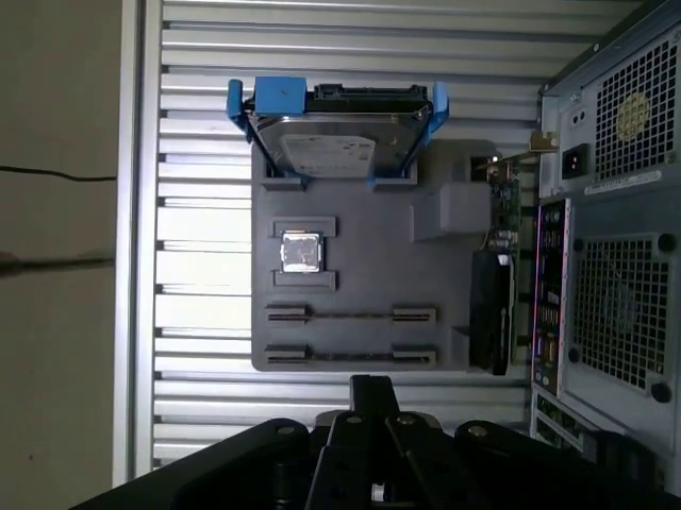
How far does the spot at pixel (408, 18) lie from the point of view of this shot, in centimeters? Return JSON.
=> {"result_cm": 37.5}
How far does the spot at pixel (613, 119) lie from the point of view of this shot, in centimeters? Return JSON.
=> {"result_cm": 29.5}
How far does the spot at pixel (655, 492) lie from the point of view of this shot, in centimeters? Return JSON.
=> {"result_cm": 8.1}
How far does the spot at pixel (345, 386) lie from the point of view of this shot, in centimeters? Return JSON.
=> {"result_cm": 37.9}
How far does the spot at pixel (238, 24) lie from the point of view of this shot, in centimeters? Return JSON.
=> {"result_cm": 37.5}
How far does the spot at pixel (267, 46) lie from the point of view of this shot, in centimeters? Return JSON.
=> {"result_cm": 37.5}
